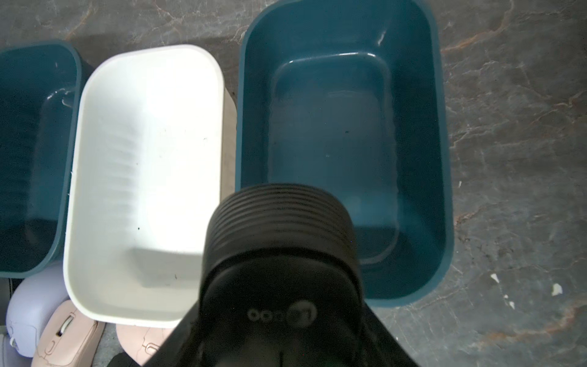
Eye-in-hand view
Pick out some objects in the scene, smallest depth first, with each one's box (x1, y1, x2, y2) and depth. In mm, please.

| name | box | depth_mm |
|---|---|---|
| pink computer mouse | [116, 324, 174, 366] | 207 |
| teal plastic bin | [236, 0, 453, 306] | 229 |
| pink computer mouse | [32, 300, 105, 367] | 230 |
| white plastic bin | [64, 45, 236, 328] | 259 |

